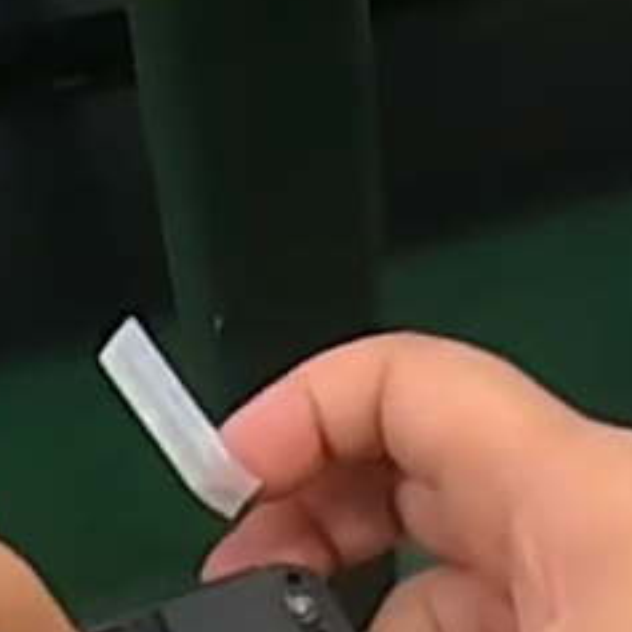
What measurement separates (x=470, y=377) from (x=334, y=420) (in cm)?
2.3

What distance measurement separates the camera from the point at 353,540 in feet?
0.829

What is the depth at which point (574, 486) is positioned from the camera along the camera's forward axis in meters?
0.202

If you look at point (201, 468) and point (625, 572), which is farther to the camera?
point (201, 468)

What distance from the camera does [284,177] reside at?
12.17 inches

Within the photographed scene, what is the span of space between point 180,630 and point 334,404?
41 millimetres

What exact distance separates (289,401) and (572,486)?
2.11 inches

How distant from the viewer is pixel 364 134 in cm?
30.9

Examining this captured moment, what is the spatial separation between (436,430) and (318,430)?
2.1 cm

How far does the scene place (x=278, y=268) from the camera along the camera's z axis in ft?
1.044

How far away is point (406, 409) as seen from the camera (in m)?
0.230

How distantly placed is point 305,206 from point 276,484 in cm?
9.1

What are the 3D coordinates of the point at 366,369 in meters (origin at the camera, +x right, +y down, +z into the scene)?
(0.008, 0.008, 0.236)

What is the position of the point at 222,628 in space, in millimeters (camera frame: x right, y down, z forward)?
(-14, 47, 230)

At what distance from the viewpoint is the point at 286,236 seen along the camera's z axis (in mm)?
315

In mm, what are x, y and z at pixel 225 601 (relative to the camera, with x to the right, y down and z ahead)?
(-14, 43, 233)

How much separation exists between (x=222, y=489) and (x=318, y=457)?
16 mm

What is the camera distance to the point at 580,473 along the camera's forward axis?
0.663 feet

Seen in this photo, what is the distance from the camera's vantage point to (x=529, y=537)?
0.204m
